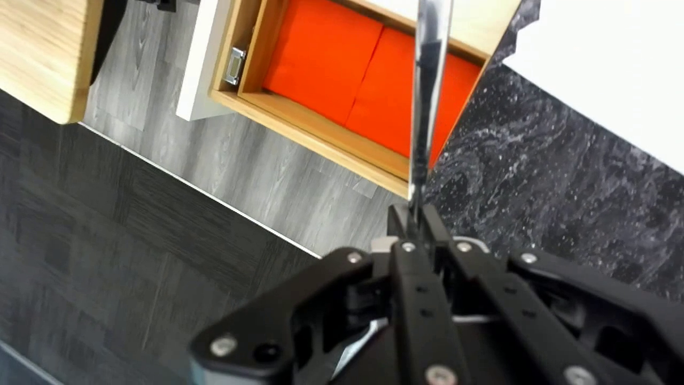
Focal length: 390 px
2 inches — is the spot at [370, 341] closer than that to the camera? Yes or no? no
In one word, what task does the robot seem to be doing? Tidying
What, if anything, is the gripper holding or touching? It is holding a long, thin, shiny silver object that looks like a metal utensil.
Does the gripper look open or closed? Closed or nearly closed
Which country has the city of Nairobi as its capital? Kenya
